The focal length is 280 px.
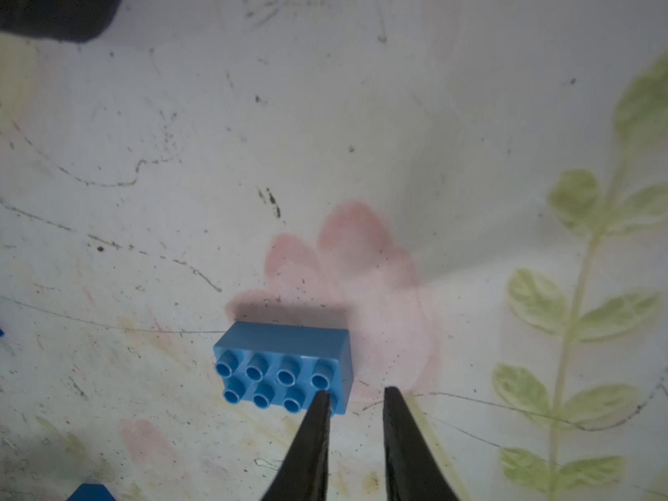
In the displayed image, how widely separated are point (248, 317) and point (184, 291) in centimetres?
3.9

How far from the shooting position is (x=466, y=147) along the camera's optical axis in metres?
0.096

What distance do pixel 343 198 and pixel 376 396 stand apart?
10.1 cm

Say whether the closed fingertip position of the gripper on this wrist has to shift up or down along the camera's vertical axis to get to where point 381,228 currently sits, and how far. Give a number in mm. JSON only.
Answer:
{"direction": "up", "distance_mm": 58}

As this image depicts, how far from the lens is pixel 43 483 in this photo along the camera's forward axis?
322 mm

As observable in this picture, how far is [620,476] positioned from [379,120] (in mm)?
191

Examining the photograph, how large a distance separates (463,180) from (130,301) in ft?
0.625

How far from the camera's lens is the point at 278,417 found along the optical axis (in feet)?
0.588

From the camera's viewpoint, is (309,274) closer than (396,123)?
No

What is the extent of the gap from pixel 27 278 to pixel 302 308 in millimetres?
187

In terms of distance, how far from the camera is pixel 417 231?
11.1 centimetres

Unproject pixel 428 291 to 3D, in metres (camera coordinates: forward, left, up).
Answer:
(0.120, -0.042, -0.016)

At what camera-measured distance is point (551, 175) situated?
91 millimetres

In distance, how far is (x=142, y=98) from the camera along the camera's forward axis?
0.124 metres

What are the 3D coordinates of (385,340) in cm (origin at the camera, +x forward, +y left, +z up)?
(13.6, -2.5, -4.0)

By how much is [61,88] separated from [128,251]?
74 millimetres

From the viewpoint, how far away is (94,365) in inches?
8.33

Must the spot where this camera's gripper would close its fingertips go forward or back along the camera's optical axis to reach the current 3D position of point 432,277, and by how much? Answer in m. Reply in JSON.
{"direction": "forward", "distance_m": 0.021}

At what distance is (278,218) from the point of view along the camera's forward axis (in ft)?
0.417

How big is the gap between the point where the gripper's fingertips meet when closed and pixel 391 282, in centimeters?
4.9

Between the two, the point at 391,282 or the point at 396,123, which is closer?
the point at 396,123

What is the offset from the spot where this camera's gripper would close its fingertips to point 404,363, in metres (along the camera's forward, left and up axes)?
(0.042, -0.028, -0.003)

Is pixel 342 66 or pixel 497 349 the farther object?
pixel 497 349

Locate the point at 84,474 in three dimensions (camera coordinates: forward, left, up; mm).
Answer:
(286, 233, -197)

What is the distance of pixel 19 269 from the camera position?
193 millimetres
